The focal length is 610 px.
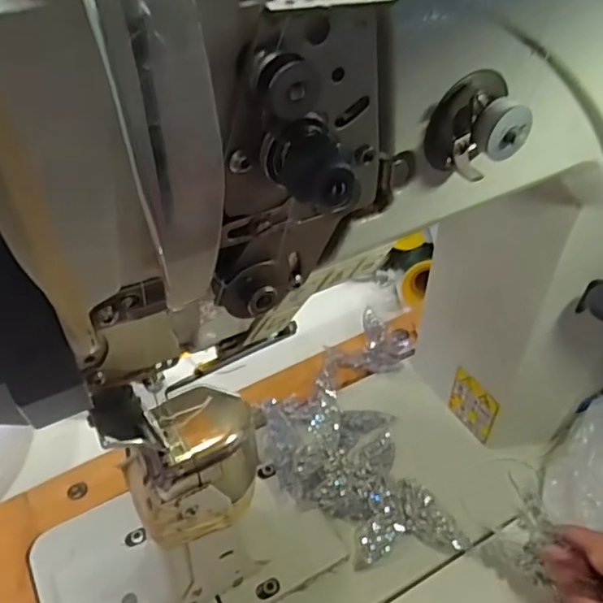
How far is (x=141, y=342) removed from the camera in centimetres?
24.5

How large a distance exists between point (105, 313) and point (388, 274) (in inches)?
21.69

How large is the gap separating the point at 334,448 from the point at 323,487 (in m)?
0.033

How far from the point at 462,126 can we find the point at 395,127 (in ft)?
0.083

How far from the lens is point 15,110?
157mm

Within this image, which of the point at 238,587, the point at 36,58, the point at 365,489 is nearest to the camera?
the point at 36,58

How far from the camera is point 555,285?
397 millimetres

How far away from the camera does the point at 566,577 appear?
37.8cm

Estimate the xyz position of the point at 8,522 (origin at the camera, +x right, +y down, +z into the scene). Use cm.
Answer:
(-23.4, 17.7, 48.4)

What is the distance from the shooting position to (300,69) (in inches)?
6.59

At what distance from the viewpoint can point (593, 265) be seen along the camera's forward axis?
15.26 inches

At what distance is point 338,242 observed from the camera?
0.800 ft

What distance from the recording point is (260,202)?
0.691 ft

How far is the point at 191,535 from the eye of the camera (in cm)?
36.1

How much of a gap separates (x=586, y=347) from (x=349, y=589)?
0.251 metres

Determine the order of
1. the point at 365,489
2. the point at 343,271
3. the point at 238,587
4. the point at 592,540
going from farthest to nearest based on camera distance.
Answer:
the point at 365,489 → the point at 238,587 → the point at 592,540 → the point at 343,271

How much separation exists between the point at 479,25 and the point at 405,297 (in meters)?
0.494

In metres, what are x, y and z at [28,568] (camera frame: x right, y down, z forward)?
(-0.205, 0.201, 0.456)

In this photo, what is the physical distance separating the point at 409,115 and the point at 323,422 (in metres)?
0.334

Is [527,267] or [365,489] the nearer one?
[527,267]

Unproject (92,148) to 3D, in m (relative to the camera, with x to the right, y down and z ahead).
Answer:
(-0.060, -0.044, 0.173)

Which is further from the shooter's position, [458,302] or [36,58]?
[458,302]
